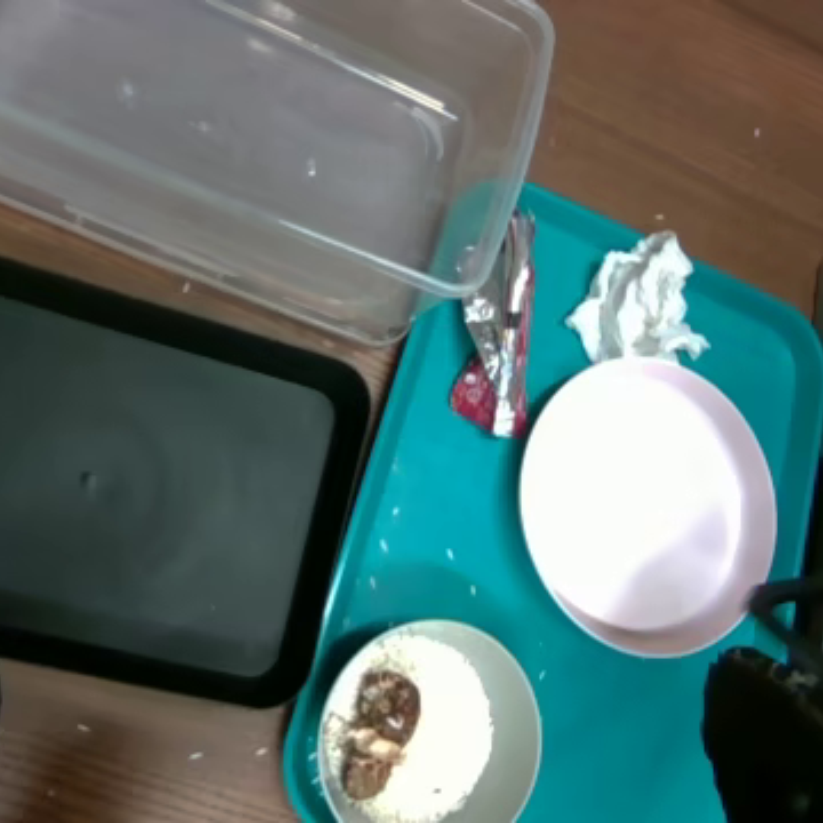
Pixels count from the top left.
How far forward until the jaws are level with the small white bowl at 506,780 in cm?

19.8 cm

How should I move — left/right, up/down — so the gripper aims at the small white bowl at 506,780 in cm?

8.2 cm to the right, then 27.8 cm down

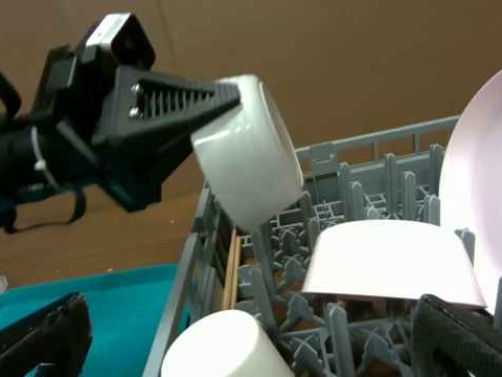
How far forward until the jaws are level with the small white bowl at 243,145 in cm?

11.0 cm

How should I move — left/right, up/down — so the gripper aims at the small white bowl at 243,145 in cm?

0.4 cm to the left, then 1.4 cm up

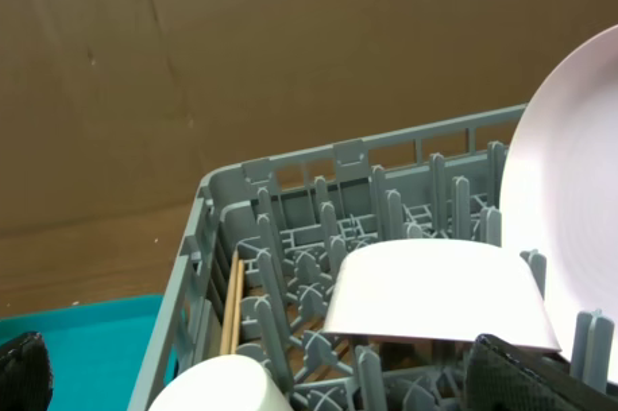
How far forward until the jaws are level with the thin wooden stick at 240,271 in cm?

27.4 cm

